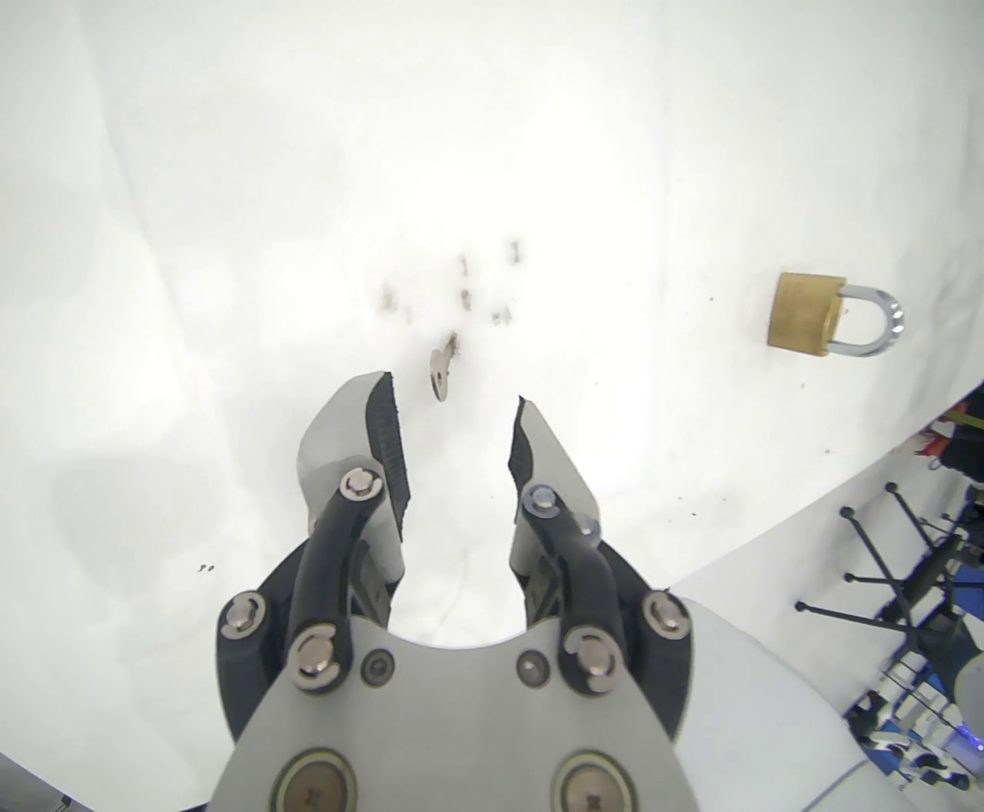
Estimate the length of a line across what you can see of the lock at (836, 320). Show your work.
Physical span ≈ 4.1 cm
Edge pixels: (832, 354), (842, 277)
Span in pixels = sqrt((842 - 832)^2 + (354 - 277)^2) = 78 px
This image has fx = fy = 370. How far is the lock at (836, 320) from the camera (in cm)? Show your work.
Distance from the camera = focal length * physical span / span in pixels = 370 * 4.1 / 78 = 19.4 cm
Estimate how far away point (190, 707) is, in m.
0.182
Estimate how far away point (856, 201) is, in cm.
21.1
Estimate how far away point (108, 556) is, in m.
0.141
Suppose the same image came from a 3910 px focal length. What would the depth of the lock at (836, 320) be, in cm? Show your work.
Distance from the camera = focal length * physical span / span in pixels = 3910 * 4.1 / 78 = 205.5 cm
